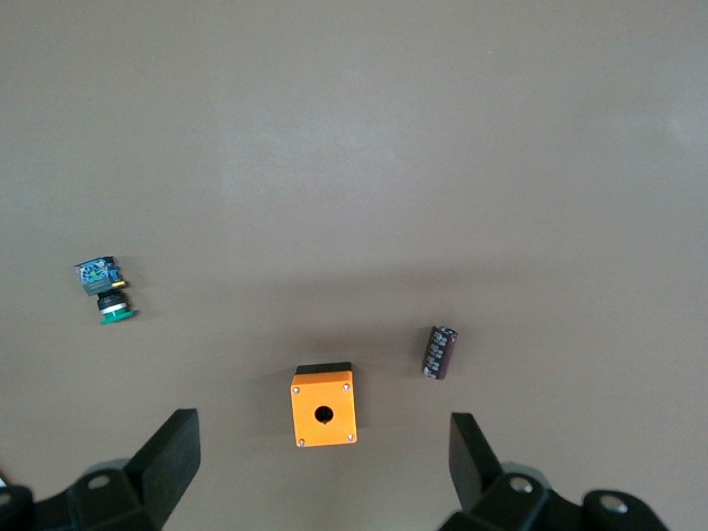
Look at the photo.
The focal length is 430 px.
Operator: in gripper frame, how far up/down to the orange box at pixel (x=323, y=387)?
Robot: Down: 4.6 inches.
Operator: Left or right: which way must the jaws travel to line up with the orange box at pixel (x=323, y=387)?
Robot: Left.
